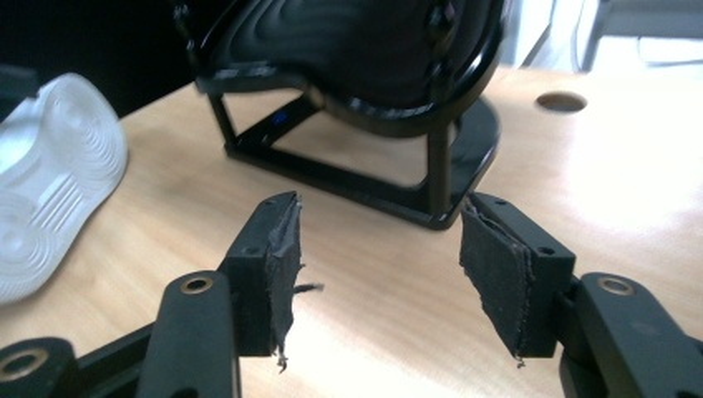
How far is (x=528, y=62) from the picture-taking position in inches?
71.94

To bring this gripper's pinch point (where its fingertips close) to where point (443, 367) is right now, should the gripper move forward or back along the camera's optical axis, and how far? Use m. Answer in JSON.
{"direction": "forward", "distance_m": 0.091}

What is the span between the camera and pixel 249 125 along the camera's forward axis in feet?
1.521

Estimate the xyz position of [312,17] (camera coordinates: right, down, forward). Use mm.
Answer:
(-33, -156, 310)

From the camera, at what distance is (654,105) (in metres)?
0.363

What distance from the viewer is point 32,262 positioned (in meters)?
0.281

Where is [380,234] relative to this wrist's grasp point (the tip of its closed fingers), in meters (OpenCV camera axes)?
(0.015, 0.022, 0.175)

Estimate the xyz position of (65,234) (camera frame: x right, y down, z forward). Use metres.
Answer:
(-0.255, 0.032, 0.319)

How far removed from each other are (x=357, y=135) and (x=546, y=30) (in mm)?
2177

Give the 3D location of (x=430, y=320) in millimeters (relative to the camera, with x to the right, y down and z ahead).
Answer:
(50, 77, 226)

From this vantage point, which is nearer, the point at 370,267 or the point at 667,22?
the point at 370,267

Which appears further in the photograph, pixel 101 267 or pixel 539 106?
pixel 539 106

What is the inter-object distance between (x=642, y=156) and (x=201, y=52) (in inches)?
16.07

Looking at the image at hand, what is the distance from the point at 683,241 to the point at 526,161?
0.408 feet

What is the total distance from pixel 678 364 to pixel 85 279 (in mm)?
367

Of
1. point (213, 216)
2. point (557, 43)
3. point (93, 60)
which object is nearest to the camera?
point (213, 216)

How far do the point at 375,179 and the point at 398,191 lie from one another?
2.7cm

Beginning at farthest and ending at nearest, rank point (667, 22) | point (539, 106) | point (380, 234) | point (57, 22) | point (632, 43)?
point (632, 43) → point (667, 22) → point (57, 22) → point (539, 106) → point (380, 234)

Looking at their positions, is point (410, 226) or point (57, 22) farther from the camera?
point (57, 22)

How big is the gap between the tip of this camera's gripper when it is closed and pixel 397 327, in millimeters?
137

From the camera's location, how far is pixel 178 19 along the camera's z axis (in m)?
0.320

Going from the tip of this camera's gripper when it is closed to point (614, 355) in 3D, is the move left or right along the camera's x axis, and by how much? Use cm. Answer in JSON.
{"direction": "right", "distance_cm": 3.0}

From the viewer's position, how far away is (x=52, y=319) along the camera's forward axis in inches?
10.67

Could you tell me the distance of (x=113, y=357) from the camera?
0.062 metres

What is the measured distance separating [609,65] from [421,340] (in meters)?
2.036

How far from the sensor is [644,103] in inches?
14.45

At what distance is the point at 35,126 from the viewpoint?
318mm
